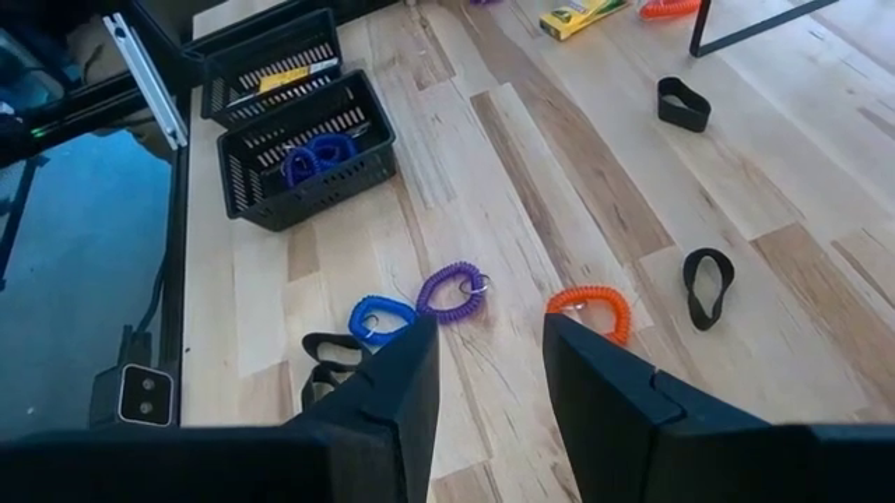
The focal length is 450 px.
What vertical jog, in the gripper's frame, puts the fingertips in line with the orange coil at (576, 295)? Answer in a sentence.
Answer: The up/down offset of the orange coil at (576, 295) from the tool axis, in the tool frame, is 0.087 m down.
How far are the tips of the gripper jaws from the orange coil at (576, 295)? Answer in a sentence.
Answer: The orange coil at (576, 295) sits 0.229 m from the gripper's fingertips.
